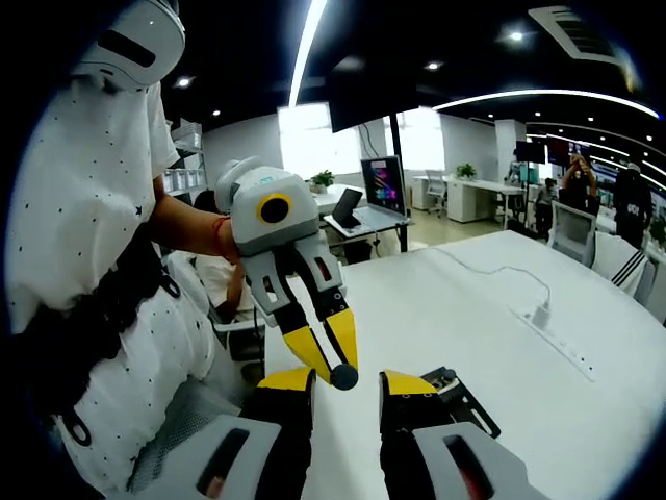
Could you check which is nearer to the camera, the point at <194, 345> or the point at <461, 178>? the point at <194, 345>
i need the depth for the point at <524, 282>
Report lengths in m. 0.51 meters
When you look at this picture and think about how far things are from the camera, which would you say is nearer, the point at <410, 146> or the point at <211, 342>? the point at <211, 342>
